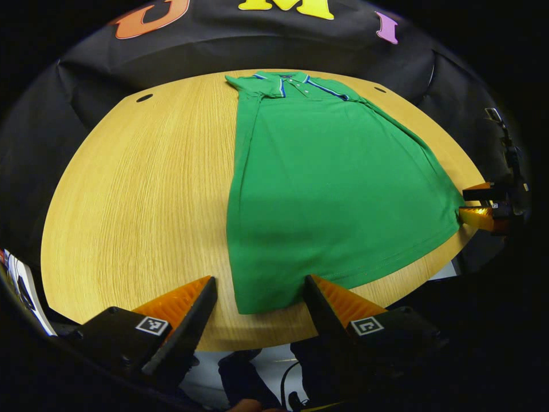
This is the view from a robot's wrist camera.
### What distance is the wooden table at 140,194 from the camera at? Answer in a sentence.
It's about 16.6 cm away.

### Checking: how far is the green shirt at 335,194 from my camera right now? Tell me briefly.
Maybe 18.0 cm.

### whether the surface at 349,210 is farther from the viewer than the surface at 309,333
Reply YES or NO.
YES

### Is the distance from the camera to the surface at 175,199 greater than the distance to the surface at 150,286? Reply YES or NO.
YES

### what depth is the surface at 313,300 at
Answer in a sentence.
That's 10.9 cm.

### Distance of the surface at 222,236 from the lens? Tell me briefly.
Somewhere near 15.2 cm.

